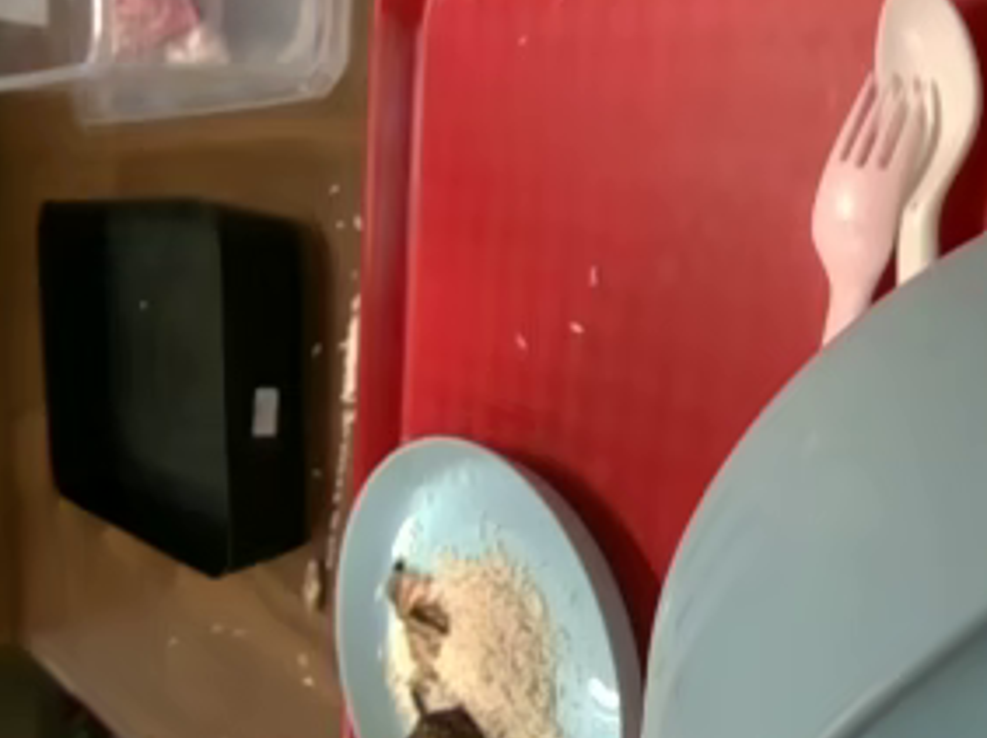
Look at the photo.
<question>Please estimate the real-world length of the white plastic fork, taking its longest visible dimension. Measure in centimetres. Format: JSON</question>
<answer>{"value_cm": 5.8}</answer>
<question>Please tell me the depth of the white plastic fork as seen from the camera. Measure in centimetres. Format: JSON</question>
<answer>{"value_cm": 29.2}</answer>
